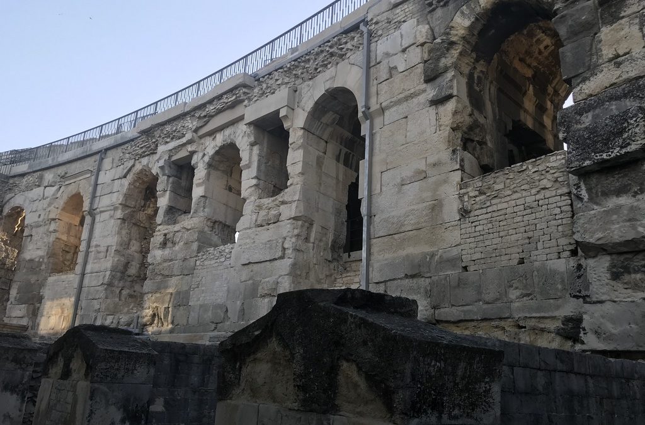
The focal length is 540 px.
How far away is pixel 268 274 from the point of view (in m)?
9.07

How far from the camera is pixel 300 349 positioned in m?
2.77

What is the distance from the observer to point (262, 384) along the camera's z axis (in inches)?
119

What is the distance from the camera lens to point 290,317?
9.52 feet

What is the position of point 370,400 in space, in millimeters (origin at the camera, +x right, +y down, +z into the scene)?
(206, 803, 2326)

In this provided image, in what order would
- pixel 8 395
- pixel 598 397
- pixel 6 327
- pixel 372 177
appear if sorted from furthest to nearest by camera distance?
pixel 6 327 > pixel 372 177 > pixel 8 395 > pixel 598 397

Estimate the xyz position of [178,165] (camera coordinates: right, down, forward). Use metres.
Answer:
(-3.37, -1.11, 12.74)

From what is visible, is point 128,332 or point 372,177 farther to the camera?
point 372,177

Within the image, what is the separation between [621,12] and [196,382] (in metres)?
6.20

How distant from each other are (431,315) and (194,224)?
6.01 m

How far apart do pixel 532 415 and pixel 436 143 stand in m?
4.62

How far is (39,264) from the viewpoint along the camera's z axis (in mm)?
14891

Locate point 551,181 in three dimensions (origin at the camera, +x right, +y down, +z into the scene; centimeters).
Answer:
(258, -35, 611)

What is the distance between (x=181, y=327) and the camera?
1035 cm

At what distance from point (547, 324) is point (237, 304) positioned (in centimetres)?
536

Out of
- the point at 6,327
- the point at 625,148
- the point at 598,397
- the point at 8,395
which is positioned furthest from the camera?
the point at 6,327

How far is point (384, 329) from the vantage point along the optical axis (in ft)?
7.59

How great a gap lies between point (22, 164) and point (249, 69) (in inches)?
378

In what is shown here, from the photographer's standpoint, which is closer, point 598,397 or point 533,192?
point 598,397

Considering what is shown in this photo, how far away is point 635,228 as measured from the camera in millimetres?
5078

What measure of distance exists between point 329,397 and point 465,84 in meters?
6.06

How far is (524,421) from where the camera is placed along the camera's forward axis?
10.6ft

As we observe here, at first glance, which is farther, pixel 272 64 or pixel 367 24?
pixel 272 64
